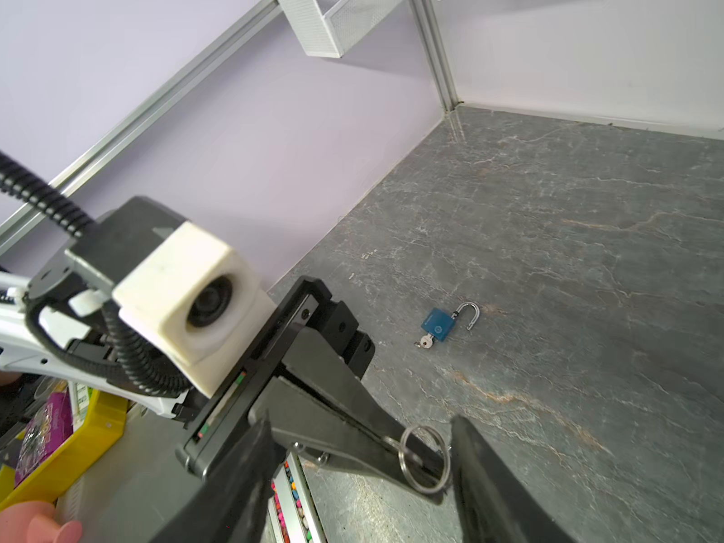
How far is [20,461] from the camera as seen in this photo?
2.205 feet

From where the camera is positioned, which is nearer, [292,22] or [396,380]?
[396,380]

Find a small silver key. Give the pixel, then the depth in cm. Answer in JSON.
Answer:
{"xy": [425, 343], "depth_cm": 45.1}

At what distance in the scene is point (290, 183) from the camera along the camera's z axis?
2.256ft

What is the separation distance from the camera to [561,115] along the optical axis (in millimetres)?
569

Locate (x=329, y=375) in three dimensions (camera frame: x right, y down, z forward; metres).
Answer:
(-0.014, 0.044, 0.139)

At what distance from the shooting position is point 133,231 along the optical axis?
94mm

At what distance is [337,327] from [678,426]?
13.33 inches

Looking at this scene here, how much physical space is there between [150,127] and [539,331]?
0.688 m

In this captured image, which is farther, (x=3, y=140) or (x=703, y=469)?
(x=3, y=140)

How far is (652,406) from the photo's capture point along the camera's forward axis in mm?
301

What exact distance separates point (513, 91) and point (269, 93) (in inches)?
20.10

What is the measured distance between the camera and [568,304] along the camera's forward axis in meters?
0.387

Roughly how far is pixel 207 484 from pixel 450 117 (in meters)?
0.828

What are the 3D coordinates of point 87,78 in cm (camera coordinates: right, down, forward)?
(-42.9, -28.2, 46.5)

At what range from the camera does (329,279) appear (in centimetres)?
63.7

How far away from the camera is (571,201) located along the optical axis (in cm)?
46.2

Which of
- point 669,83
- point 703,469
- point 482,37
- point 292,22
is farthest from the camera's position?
point 482,37
